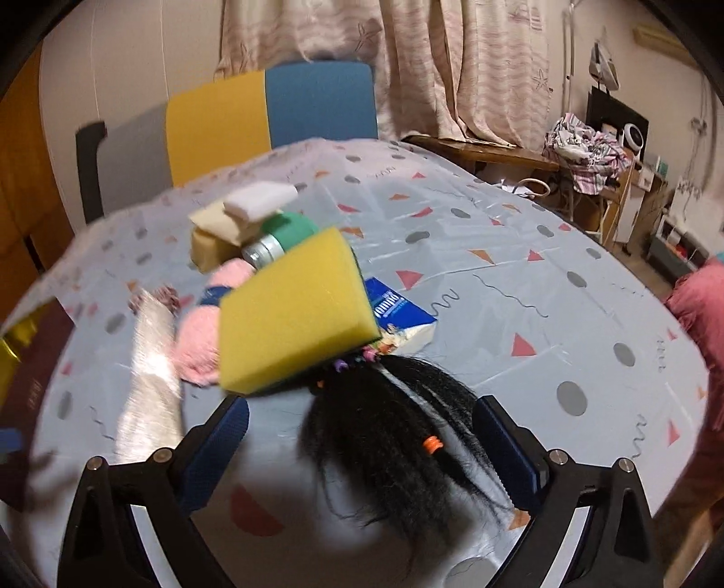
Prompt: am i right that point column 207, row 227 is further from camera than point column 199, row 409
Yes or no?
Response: Yes

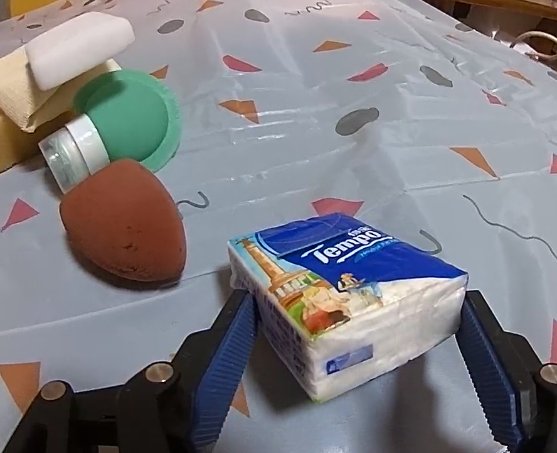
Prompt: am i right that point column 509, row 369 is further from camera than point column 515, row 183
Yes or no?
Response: No

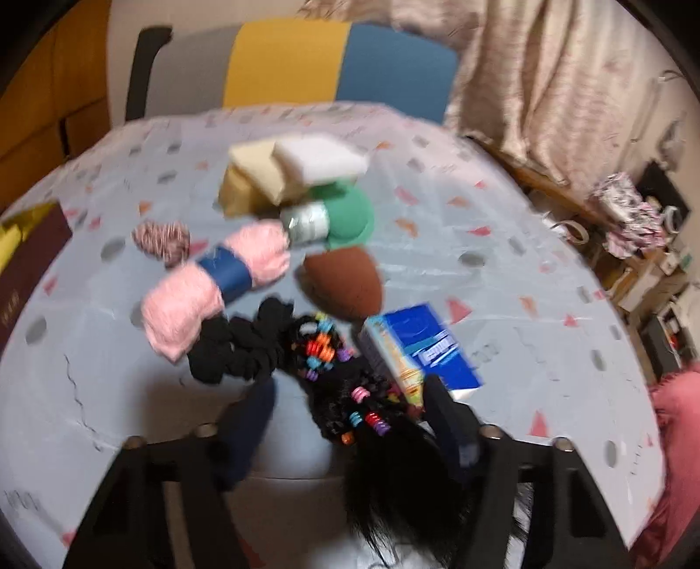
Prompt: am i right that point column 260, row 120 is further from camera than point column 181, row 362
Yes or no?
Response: Yes

